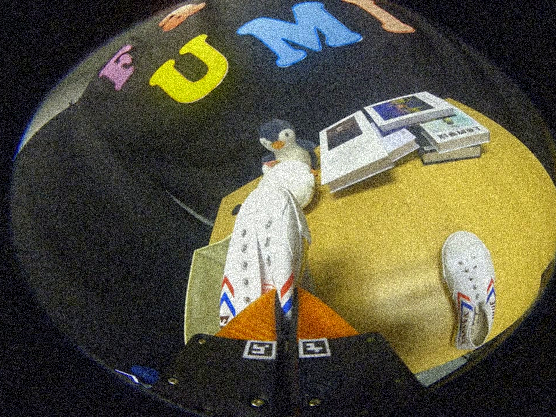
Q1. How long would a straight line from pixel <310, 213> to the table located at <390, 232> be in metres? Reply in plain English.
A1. It comes to 0.219 m.

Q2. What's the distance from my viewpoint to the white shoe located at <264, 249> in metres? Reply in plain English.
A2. It's 0.151 m away.

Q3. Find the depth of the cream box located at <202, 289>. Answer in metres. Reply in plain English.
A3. Estimated at 0.313 m.

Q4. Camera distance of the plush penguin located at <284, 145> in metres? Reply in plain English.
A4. The camera is 0.498 m from the plush penguin located at <284, 145>.

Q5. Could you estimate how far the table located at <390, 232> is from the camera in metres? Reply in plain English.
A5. It's 0.321 m away.

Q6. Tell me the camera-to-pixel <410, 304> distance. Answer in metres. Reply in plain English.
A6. I'd estimate 0.219 m.

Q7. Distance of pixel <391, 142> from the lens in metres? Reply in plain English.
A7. Approximately 0.371 m.

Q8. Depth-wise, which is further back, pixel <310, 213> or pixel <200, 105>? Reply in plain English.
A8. Pixel <200, 105>, it's more distant.

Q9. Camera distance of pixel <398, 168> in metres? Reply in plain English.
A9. Pixel <398, 168> sits about 0.388 m away.

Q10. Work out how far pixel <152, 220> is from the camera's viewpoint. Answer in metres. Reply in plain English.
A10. The depth is 0.862 m.

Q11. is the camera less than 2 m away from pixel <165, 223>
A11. yes

